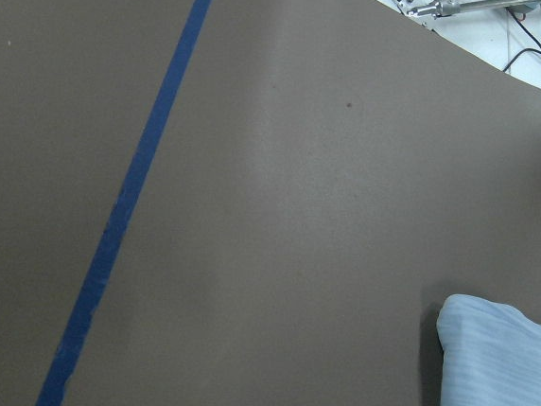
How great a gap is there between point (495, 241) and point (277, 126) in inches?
7.57

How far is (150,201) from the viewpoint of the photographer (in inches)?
9.45

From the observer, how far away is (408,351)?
0.274m

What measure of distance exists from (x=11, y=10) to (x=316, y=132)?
0.191 m

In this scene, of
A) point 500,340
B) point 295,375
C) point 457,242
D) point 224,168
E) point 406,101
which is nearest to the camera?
point 295,375

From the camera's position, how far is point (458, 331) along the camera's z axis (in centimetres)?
27.7

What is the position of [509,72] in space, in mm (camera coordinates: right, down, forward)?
(326, -178, 599)

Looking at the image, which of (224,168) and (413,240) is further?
(413,240)

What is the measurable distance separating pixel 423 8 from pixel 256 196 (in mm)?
391

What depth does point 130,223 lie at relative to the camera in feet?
0.760

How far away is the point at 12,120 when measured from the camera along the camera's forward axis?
8.88 inches

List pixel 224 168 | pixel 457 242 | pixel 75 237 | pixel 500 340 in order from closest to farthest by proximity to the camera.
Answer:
pixel 75 237 → pixel 224 168 → pixel 500 340 → pixel 457 242

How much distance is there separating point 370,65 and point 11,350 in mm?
298

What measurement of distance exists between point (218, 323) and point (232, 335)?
1.0cm

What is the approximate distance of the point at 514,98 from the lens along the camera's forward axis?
40.7 centimetres

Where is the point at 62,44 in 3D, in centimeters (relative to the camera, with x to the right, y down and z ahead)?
(-11.6, -8.9, 25.0)

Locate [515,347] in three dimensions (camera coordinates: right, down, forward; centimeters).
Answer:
(16.6, 9.8, 29.3)

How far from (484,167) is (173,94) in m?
0.254

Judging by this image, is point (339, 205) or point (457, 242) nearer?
point (339, 205)

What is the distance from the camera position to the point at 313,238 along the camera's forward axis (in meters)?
0.273

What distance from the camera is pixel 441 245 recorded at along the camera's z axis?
0.313 m

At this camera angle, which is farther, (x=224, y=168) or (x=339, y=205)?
(x=339, y=205)

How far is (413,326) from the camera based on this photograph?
0.924ft
